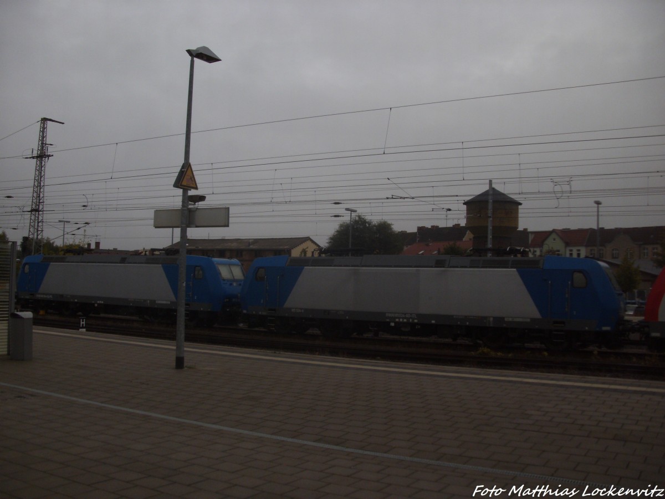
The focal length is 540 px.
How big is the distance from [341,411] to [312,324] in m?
12.8

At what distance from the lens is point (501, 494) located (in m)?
4.61

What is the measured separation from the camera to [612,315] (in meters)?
15.2

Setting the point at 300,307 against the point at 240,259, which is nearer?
the point at 300,307

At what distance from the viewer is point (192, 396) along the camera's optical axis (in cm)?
824

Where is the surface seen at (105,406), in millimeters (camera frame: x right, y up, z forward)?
(-3116, -2150, 7461)

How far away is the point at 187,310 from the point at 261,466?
1833 centimetres

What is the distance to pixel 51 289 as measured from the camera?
27.0 metres

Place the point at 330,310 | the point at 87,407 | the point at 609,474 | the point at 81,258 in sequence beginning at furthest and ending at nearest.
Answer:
the point at 81,258
the point at 330,310
the point at 87,407
the point at 609,474

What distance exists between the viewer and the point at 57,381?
9.05 metres

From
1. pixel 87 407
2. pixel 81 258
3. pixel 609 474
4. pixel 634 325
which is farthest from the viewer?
pixel 81 258

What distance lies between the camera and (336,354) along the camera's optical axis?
15.7 meters

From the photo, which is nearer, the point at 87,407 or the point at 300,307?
the point at 87,407

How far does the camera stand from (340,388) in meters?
8.88

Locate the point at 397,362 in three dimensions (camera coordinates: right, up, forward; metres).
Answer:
(1.59, -2.77, 13.34)

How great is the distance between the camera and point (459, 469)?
5.19 metres

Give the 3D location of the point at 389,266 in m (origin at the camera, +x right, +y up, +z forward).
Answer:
(1.93, -0.59, 18.30)

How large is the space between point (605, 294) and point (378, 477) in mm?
12572

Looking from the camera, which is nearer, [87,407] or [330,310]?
[87,407]

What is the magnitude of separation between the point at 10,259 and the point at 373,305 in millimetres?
10779

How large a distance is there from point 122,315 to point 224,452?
70.8 ft

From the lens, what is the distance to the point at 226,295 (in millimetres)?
22219

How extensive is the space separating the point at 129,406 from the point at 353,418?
10.3 ft
